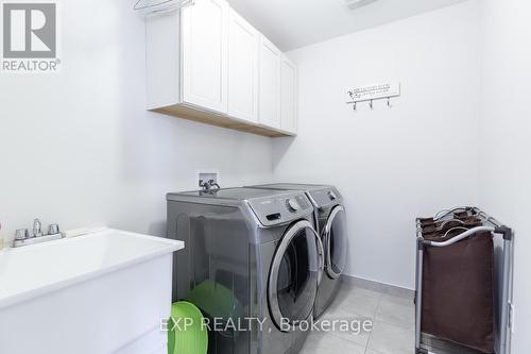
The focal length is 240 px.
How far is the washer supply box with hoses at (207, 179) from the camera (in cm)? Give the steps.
Edge pixels: (197, 180), (217, 180)
Actual size ~ 16.9 cm
Size in the image = 217 - 197 = 20 px
Depth = focal length * actual size / size in the image = 240 * 16.9 / 20 = 202.8 cm
